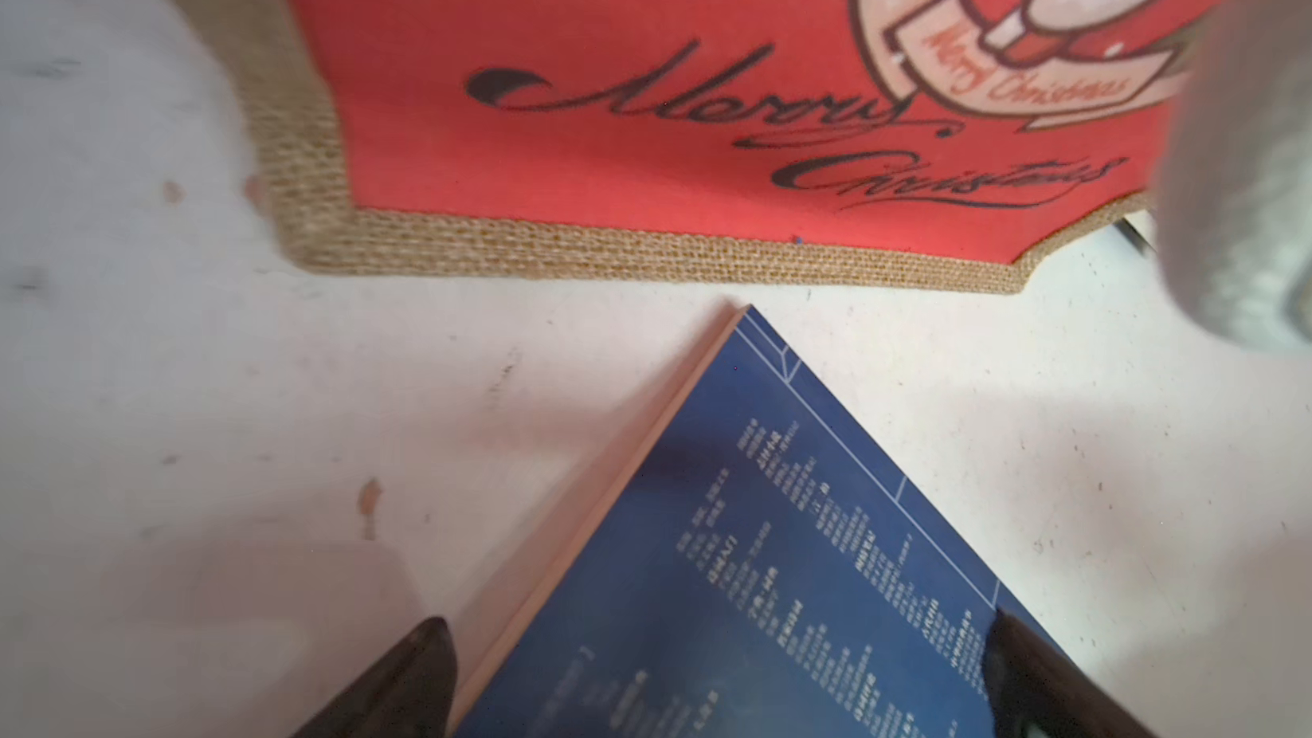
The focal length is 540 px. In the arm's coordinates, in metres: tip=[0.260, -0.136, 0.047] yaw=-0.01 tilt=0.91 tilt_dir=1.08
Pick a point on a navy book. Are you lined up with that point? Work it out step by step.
Navy book: at (735, 668)
Going straight down, the gripper lands at: (653, 627)
Offset right in the image ≈ 0.021 m
Offset up in the image ≈ -0.010 m
Image right, in the arm's axes = (cos(yaw), sin(yaw)) = (cos(-0.01), sin(-0.01)) = (1.000, -0.010)
Image up, in the arm's axes = (-sin(yaw), cos(yaw)) = (0.010, 1.000)
Move = offset right * image right + offset up * image up = 0.021 * (1.000, -0.010) + (-0.010) * (0.010, 1.000) = (0.021, -0.010) m
New position = tip + move = (0.260, -0.136) + (0.021, -0.010) = (0.281, -0.146) m
Distance to move = sqrt(0.021^2 + (-0.010)^2) = 0.023 m
Lined up (within 0.02 m)? 0.023 >= 0.02, so no
